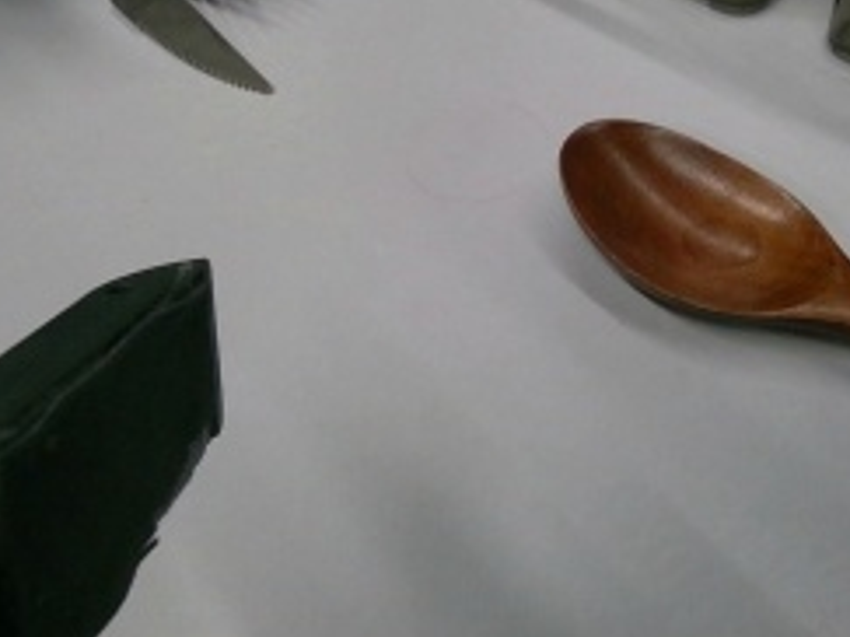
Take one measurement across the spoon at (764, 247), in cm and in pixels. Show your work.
Actual span: about 2.9 cm
Endpoints: (730, 315), (790, 196)
Apparent span = sqrt((790 - 730)^2 + (315 - 196)^2) = 133 px
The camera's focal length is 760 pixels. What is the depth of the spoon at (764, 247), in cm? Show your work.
Depth = focal length * actual span / apparent span = 760 * 2.9 / 133 = 16.6 cm
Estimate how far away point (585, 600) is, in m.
0.127
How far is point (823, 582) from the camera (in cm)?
12.3
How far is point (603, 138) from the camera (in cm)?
17.4
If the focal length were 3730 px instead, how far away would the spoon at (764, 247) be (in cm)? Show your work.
Depth = focal length * actual span / apparent span = 3730 * 2.9 / 133 = 81.3 cm
